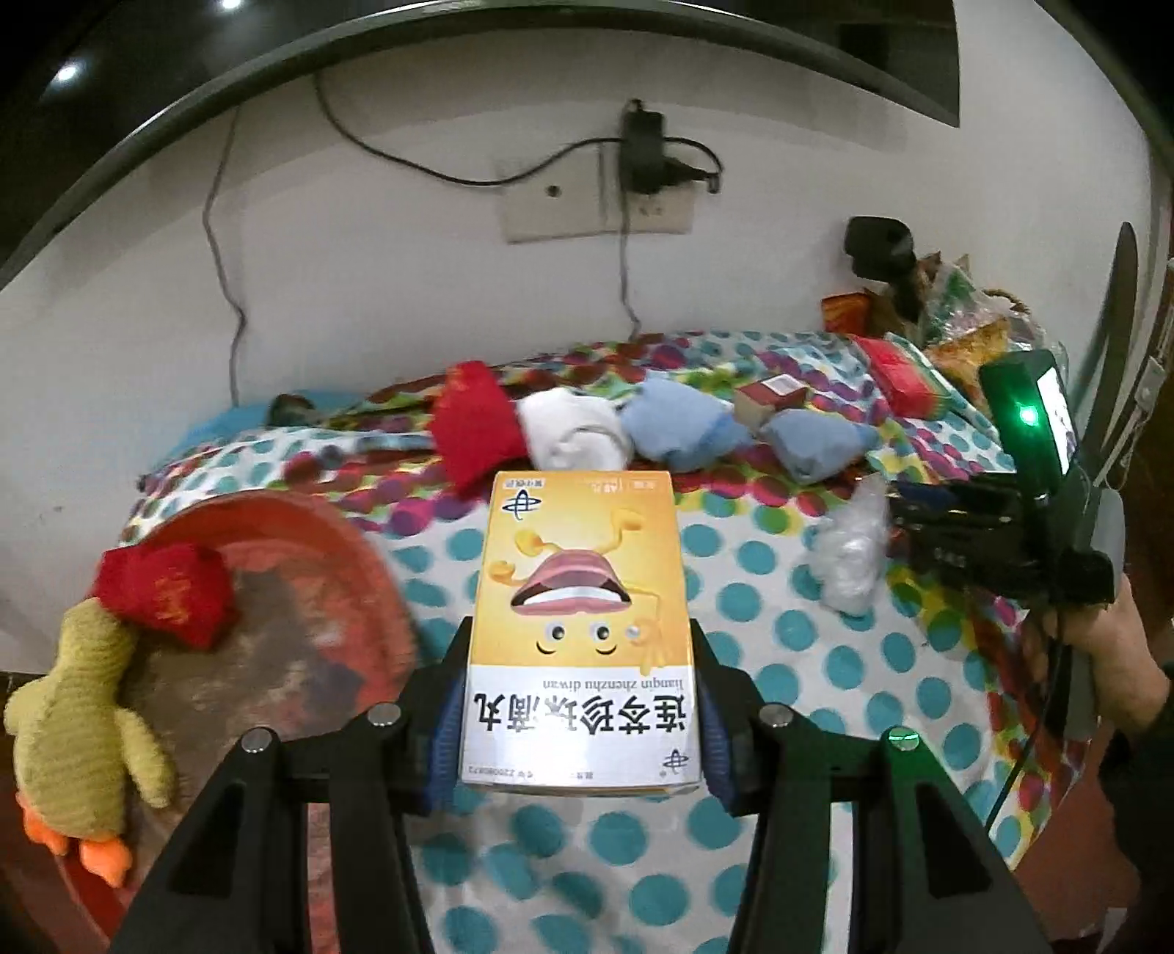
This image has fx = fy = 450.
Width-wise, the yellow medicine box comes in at 4.9 cm.
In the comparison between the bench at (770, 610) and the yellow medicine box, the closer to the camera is the yellow medicine box.
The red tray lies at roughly 22.3 cm from the camera.
